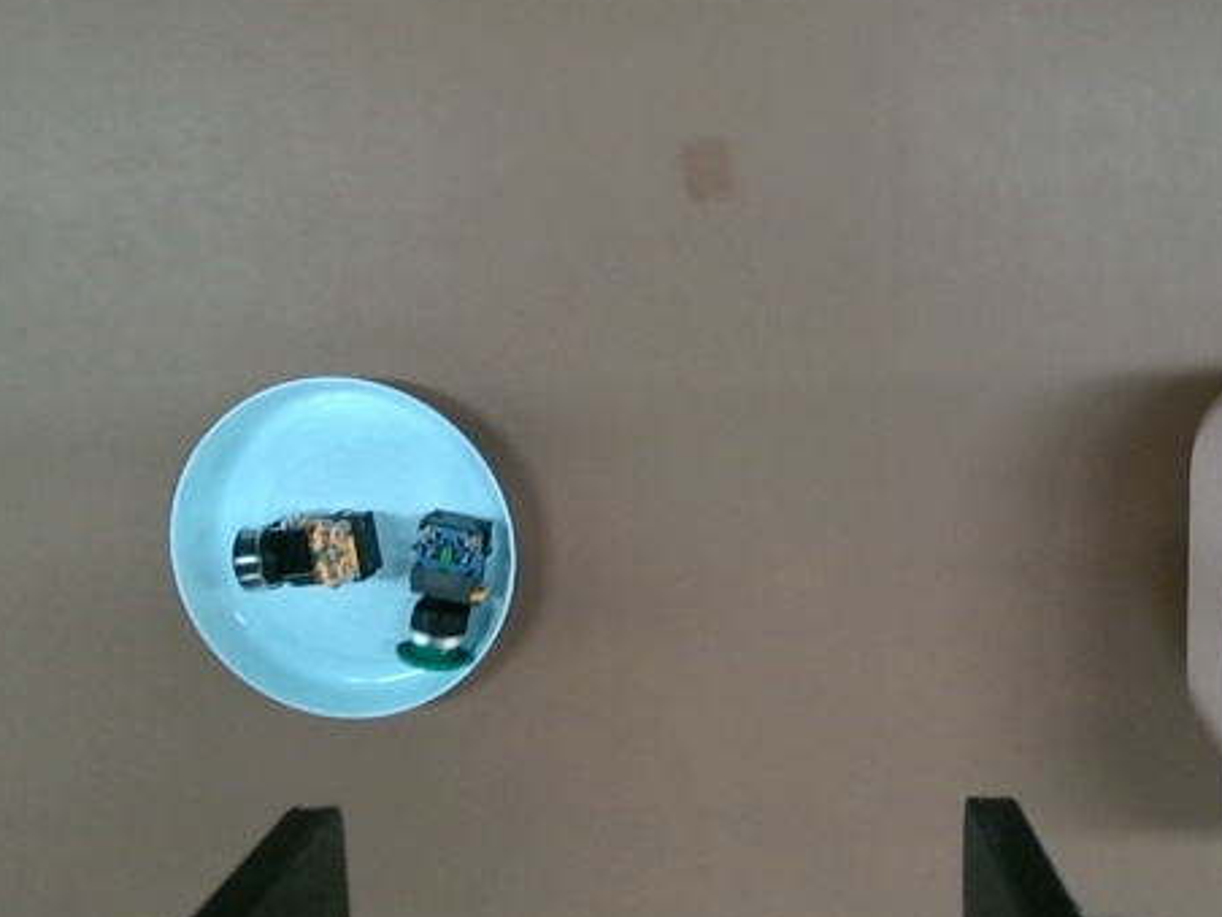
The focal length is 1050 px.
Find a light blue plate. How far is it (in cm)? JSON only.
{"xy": [314, 442], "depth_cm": 55.9}
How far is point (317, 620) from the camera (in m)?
0.574
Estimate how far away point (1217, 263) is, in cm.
52.6
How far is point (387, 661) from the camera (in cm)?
57.2
